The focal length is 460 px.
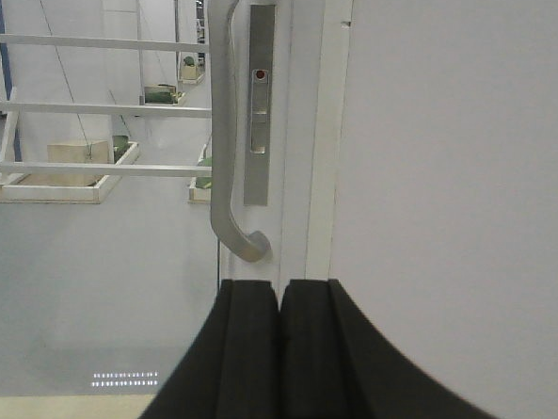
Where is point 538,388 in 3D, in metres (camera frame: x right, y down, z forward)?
(0.358, 0.246, 0.659)

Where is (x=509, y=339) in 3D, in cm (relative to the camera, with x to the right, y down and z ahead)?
(30.6, 17.2, 63.3)

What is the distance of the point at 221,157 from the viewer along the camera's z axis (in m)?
0.460

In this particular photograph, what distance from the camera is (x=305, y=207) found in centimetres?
53.5

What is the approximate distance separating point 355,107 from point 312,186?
10.0 cm

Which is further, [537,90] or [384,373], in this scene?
[537,90]

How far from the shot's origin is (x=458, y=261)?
0.593m

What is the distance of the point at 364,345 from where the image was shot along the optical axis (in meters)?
0.088

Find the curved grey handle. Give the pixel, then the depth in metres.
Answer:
(222, 130), 0.451 metres

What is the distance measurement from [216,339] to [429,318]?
22.87 inches

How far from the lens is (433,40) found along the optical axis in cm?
49.6

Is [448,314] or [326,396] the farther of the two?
[448,314]

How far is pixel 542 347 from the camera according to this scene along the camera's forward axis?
637 millimetres

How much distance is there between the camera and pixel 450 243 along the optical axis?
22.97 inches

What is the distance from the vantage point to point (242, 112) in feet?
1.657

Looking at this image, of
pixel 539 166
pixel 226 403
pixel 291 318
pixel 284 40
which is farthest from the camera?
pixel 539 166

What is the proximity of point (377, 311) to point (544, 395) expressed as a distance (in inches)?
11.02

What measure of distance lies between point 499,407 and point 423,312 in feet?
0.580
